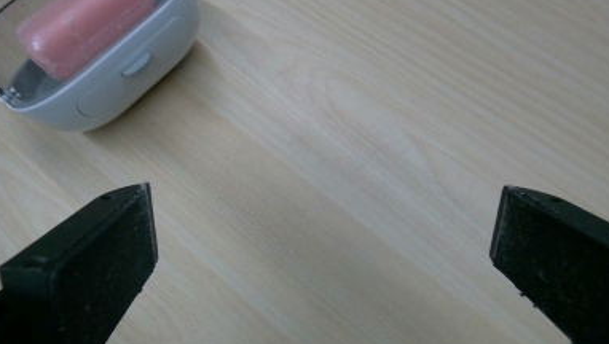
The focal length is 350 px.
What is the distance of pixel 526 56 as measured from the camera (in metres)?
0.258

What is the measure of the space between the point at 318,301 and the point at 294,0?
0.721 ft

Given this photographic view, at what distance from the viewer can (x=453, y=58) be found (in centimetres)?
25.6

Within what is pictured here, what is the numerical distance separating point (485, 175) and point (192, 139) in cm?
19.6

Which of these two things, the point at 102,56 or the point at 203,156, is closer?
the point at 102,56

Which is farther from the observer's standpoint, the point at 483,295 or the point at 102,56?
the point at 483,295

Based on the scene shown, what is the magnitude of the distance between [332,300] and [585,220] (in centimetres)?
15.4

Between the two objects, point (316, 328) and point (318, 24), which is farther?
point (318, 24)

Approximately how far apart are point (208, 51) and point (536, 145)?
9.39 inches

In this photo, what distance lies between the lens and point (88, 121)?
198 mm

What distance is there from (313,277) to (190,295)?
0.242ft

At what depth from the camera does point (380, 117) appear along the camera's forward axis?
24.1cm

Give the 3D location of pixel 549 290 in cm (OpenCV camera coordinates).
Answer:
(5.3, 2.6, 7.7)

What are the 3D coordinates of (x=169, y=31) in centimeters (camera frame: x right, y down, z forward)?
(-8.1, -8.5, 20.5)

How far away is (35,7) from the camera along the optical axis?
19.8cm

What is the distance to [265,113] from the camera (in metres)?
0.239

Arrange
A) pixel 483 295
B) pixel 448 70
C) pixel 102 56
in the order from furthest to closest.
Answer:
1. pixel 448 70
2. pixel 483 295
3. pixel 102 56

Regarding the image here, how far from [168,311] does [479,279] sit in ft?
0.611

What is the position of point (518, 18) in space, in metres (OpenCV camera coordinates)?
(0.163, -0.117, 0.268)

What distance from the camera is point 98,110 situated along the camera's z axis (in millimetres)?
197

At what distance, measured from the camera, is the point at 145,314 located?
0.199 meters

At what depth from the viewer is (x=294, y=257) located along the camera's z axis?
0.212 meters

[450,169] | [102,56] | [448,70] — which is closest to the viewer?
[102,56]
